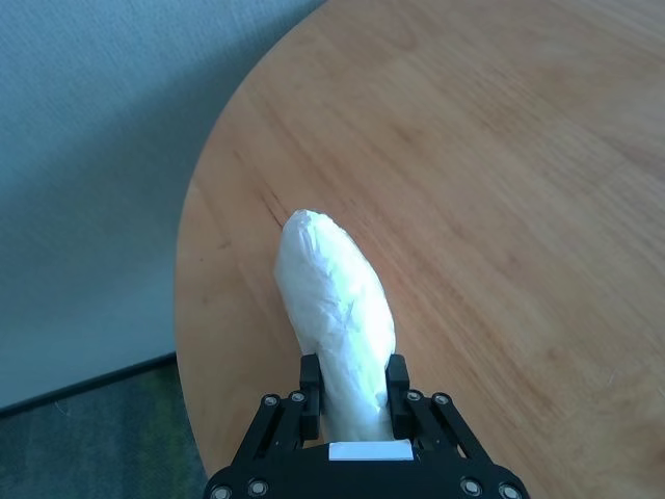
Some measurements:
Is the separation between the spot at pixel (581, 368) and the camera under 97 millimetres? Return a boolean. False
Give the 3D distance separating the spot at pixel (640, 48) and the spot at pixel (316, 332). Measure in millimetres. They're about 298 millimetres apart.
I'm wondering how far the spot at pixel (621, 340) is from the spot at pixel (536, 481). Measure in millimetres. roughly 78 millimetres
